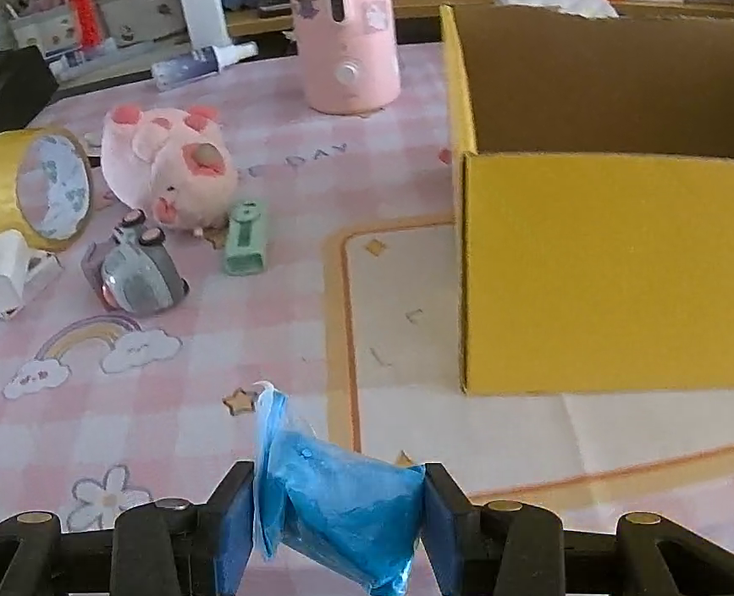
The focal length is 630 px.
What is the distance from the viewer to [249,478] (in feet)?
0.389

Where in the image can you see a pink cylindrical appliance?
[345,20]

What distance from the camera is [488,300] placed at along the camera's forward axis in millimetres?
244

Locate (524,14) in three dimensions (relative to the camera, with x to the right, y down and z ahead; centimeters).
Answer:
(10.1, -17.9, 36.4)

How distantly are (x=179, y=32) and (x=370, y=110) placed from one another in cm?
44.1

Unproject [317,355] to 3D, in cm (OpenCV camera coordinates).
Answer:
(-2.4, 2.8, 31.1)

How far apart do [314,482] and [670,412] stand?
7.98 inches

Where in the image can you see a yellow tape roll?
[32,181]

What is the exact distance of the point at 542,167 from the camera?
8.02 inches

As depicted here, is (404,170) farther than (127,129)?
Yes

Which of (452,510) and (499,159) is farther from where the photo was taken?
(499,159)

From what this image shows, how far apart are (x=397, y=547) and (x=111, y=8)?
87.7 centimetres

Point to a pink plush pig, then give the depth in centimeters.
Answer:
(172, 164), 37.0 centimeters

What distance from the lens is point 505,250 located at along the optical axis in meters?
0.227

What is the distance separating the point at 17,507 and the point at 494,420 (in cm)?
22.2

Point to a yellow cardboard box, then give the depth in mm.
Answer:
[697,266], 222 mm

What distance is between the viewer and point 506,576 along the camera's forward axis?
73mm

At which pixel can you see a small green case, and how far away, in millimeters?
(245, 236), 372 millimeters

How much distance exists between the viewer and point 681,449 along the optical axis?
0.804 ft

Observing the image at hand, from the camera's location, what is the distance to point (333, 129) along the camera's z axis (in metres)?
0.511

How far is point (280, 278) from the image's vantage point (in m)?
0.361

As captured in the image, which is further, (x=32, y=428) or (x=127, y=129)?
(x=127, y=129)

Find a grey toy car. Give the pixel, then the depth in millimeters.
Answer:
(138, 274), 324 millimeters
